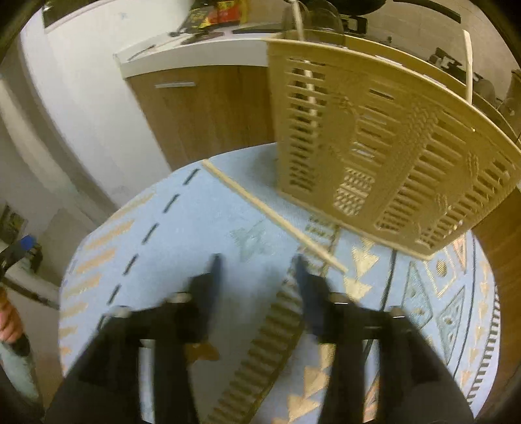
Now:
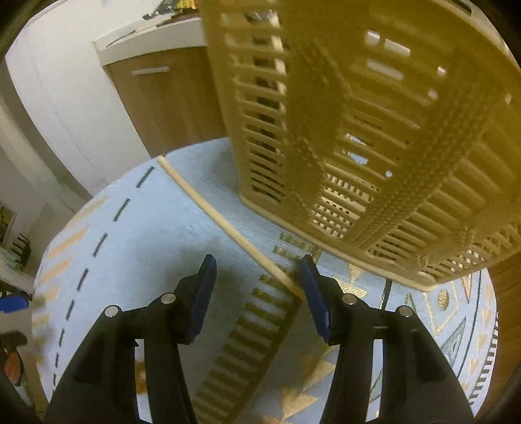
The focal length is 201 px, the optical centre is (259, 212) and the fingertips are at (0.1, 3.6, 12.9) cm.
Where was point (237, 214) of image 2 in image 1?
[276, 203]
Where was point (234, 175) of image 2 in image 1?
[271, 174]
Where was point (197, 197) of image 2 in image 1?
[242, 191]
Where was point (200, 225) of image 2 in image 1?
[246, 212]
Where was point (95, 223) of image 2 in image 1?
[145, 215]
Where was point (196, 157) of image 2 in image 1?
[237, 160]
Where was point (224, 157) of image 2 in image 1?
[261, 160]
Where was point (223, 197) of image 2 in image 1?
[263, 191]
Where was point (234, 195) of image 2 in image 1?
[271, 190]
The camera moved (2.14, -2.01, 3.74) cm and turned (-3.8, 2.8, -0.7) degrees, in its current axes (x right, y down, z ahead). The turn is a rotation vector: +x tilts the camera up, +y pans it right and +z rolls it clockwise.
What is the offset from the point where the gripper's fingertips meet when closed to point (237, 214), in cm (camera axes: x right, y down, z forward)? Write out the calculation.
Match in image 1: (276, 203)
Lens distortion: small
With the camera's turn undone = (276, 203) rotated by (3.8, -2.8, 0.7) degrees = (266, 190)
Parallax in x = 266 - 237 = 29 px
Pixels from centre = 266 - 259 = 7 px
Depth = (focal length * move right - pixels from centre * move ahead) / parallax = (201 * 2.14 - 7 * 3.74) / 29 = (430.14 - 26.18) / 29 = 403.96 / 29 = 13.9 cm
Right of the camera = (x - centre x) * depth / focal length = (237 - 259) * 13.9 / 201 = -1.5 cm
Down from the camera = (y - centre y) * depth / focal length = (214 - 212) * 13.9 / 201 = 0.1 cm
From the fingertips = (right, down, depth) - fingertips = (-1.5, 0.1, 13.9) - (0.1, 3.6, 12.9) = (-1.6, -3.5, 1.0) cm
Would closing now pinch that exact spot? no
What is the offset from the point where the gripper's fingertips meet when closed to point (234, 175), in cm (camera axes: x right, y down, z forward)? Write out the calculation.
Match in image 1: (271, 174)
Lens distortion: small
With the camera's turn undone = (271, 174) rotated by (3.8, -2.8, 0.7) degrees = (262, 160)
Parallax in x = 262 - 234 = 28 px
Pixels from centre = 262 - 259 = 3 px
Depth = (focal length * move right - pixels from centre * move ahead) / parallax = (201 * 2.14 - 3 * 3.74) / 28 = (430.14 - 11.22) / 28 = 418.92 / 28 = 15.0 cm
Right of the camera = (x - centre x) * depth / focal length = (234 - 259) * 15.0 / 201 = -1.9 cm
Down from the camera = (y - centre y) * depth / focal length = (175 - 212) * 15.0 / 201 = -2.8 cm
From the fingertips = (right, down, depth) - fingertips = (-1.9, -2.8, 15.0) - (0.1, 3.6, 12.9) = (-2.0, -6.4, 2.1) cm
Would closing now pinch that exact spot? no
